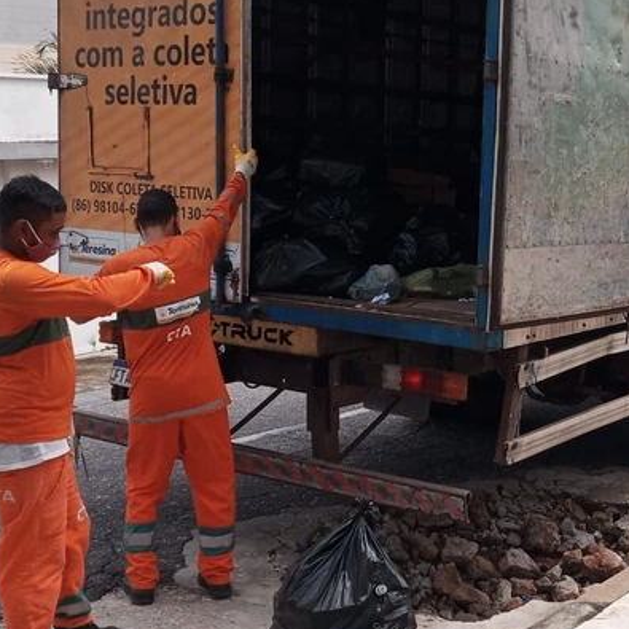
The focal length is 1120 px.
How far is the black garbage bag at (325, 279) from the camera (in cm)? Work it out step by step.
Opposite edges: (303, 275), (360, 275)
Actual size ≈ 24.4 cm
Size in pixels = 360 − 303 = 57 px
Depth = focal length × actual size ÷ size in pixels = 1120 × 24.4 ÷ 57 = 479.4 cm
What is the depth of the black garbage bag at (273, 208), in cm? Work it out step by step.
Opposite edges: (275, 183), (275, 231)
Actual size ≈ 22.4 cm
Size in pixels = 231 − 183 = 48 px
Depth = focal length × actual size ÷ size in pixels = 1120 × 22.4 ÷ 48 = 522.7 cm
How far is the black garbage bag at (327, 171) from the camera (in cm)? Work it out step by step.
Opposite edges: (299, 168), (362, 178)
Actual size ≈ 33.3 cm
Size in pixels = √((362 − 299)² + (178 − 168)²) = 64 px
Depth = focal length × actual size ÷ size in pixels = 1120 × 33.3 ÷ 64 = 582.8 cm
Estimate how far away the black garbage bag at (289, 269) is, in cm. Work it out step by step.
Opposite edges: (252, 261), (326, 261)
Actual size ≈ 31.4 cm
Size in pixels = 326 − 252 = 74 px
Depth = focal length × actual size ÷ size in pixels = 1120 × 31.4 ÷ 74 = 475.2 cm
